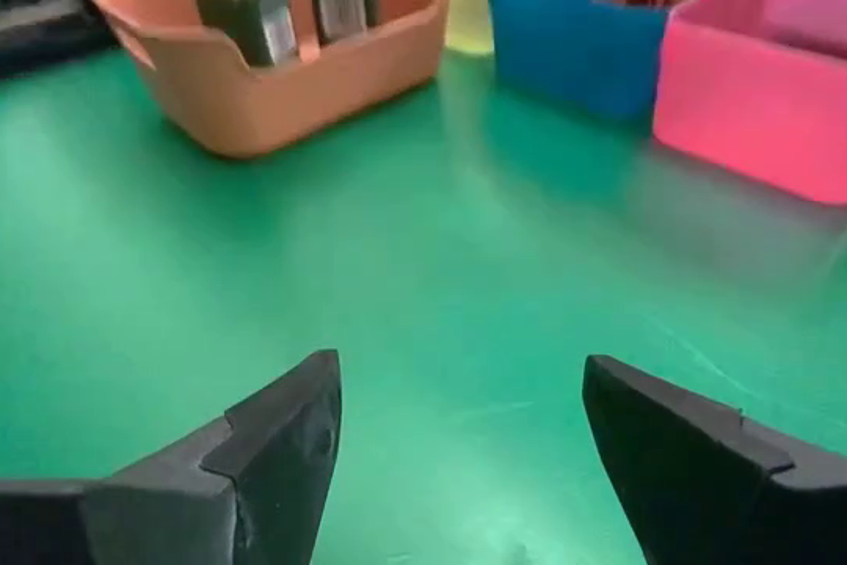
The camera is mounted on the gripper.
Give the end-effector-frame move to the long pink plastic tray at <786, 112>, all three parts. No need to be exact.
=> The fingertips will meet the long pink plastic tray at <786, 112> after a gripper-frame move of 16 cm right, 5 cm up and 16 cm forward.
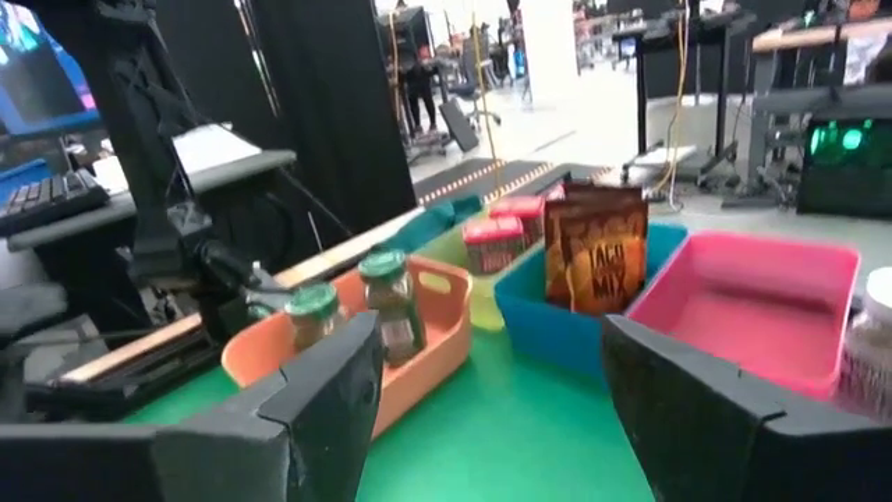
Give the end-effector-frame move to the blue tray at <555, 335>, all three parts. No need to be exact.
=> The fingertips will meet the blue tray at <555, 335> after a gripper-frame move of 8 cm right, 15 cm down and 24 cm forward.
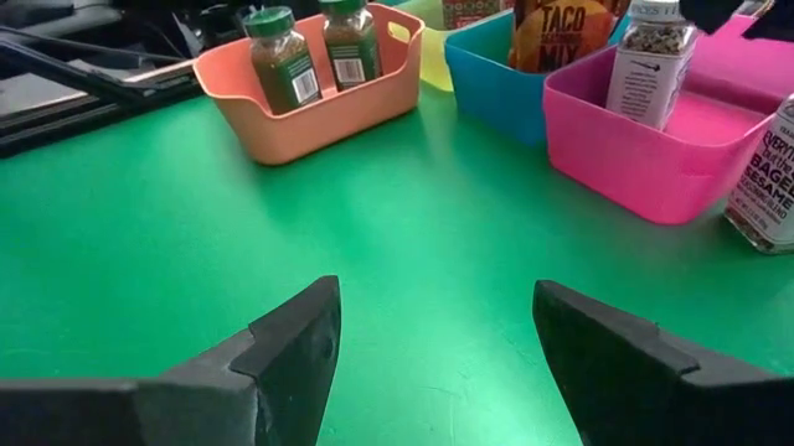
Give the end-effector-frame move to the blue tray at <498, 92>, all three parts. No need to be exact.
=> The fingertips will meet the blue tray at <498, 92> after a gripper-frame move of 7 cm right, 4 cm up and 26 cm forward.
